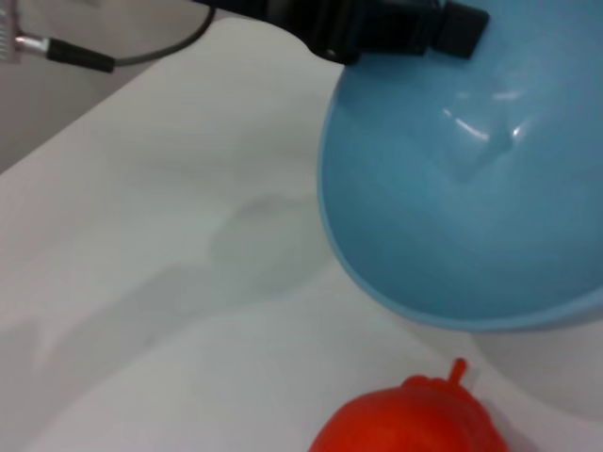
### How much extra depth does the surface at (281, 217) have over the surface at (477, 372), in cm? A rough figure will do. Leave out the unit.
13

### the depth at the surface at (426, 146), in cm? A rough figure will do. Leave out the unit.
23

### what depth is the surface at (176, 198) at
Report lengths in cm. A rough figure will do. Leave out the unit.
44

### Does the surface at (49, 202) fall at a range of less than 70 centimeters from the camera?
yes

